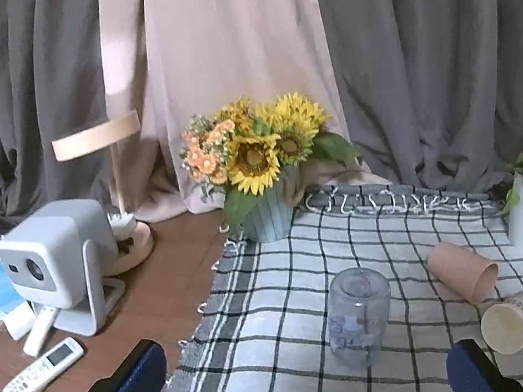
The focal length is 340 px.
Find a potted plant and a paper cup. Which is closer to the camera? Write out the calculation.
Potted plant: pixel (247, 150), depth ~ 50.7 cm
Paper cup: pixel (506, 323), depth ~ 39.1 cm
Depths: 39.1 < 50.7
Answer: paper cup
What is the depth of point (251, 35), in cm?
57.8
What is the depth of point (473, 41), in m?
0.508
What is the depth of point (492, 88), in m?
0.552
